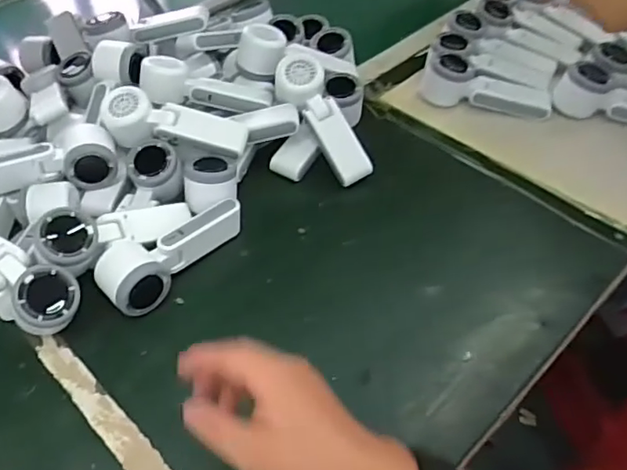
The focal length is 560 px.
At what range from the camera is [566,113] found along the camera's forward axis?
77.7 centimetres

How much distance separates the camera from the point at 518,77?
80.7cm

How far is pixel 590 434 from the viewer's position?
1.081 m

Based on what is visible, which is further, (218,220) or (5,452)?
(218,220)

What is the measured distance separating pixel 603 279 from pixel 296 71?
396mm

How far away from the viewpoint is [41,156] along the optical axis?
59.0 cm

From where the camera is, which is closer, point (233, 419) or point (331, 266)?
point (233, 419)

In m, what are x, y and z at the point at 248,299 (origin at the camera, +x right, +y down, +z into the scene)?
(-0.066, 0.065, 0.554)

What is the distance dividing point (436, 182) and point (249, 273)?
29.7 cm

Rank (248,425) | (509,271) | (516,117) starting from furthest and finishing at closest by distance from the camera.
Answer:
(516,117)
(509,271)
(248,425)

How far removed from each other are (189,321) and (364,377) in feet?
0.571

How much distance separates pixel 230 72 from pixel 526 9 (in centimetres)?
46.1

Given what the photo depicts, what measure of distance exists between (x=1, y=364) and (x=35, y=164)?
224mm

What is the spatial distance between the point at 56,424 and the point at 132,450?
74 millimetres

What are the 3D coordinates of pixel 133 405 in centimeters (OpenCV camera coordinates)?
(-15.7, 14.9, 46.9)

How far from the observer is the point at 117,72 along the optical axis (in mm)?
683

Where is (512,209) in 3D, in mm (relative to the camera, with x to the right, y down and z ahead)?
(228, -29, 684)

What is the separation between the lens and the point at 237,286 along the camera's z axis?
56.6cm

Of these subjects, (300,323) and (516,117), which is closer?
(300,323)

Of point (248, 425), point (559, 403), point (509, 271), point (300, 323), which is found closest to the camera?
point (248, 425)

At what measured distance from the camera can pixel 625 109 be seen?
0.754 m

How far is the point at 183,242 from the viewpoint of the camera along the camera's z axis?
1.819ft

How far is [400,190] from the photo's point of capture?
75.9cm
